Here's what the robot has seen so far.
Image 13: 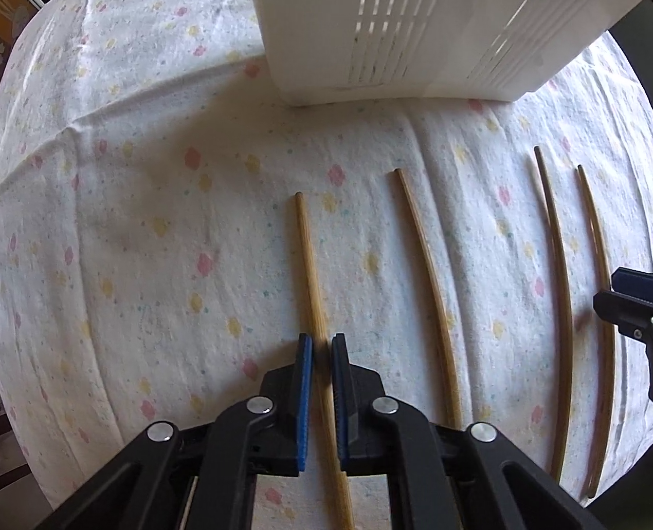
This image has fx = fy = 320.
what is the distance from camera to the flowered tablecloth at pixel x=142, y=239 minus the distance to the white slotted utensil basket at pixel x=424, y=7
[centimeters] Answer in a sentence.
The offset in depth of the flowered tablecloth at pixel x=142, y=239 relative to the white slotted utensil basket at pixel x=424, y=7 is 5.9 centimeters.
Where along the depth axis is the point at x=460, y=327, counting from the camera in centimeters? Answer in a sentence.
Seen from the camera, the point at x=460, y=327 lies at a depth of 13.1 centimeters.
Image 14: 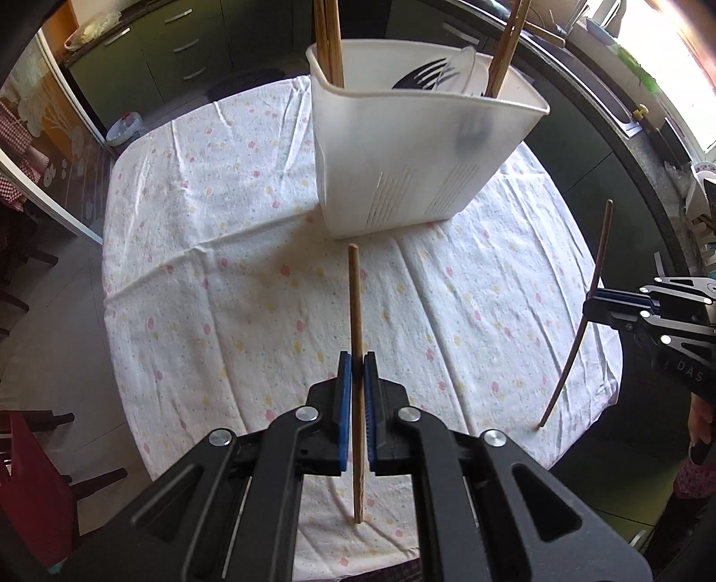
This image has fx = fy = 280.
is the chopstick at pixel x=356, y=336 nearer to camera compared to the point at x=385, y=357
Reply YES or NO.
YES.
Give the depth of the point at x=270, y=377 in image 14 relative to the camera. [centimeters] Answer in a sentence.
The photo places the point at x=270, y=377 in image 14 at a depth of 21.0 centimeters.
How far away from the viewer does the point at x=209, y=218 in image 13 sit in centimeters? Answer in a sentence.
The point at x=209, y=218 in image 13 has a depth from the camera of 13.0 centimeters.
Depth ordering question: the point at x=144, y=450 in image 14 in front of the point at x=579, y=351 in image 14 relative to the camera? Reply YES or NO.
YES.
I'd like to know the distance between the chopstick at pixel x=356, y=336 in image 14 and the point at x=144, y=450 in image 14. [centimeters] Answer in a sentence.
As the crow flies, the chopstick at pixel x=356, y=336 in image 14 to the point at x=144, y=450 in image 14 is 24.6 centimeters.
